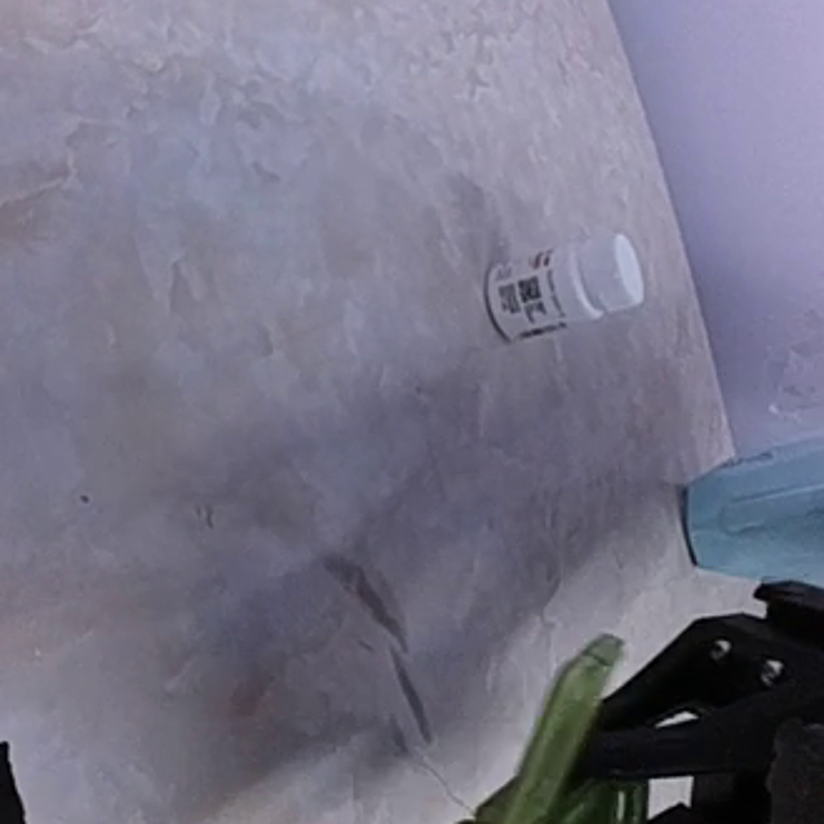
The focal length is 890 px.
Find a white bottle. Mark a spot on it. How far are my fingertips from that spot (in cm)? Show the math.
Where the fingertips would meet: at (397, 794), depth ≈ 9.4 cm
White bottle: at (574, 281), depth ≈ 33.9 cm
Forward = object depth − fingertip depth = 33.9 − 9.4 = 24.5 cm
Right of the fingertips ≈ 7.2 cm
Down from the fingertips ≈ -8.0 cm
Straight-line distance = √(forward² + right² + down²) = √(24.5² + 7.2² + (-8.0)²) = 26.8 cm
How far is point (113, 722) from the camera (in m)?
0.174
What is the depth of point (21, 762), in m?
0.154
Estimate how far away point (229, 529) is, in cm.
21.7
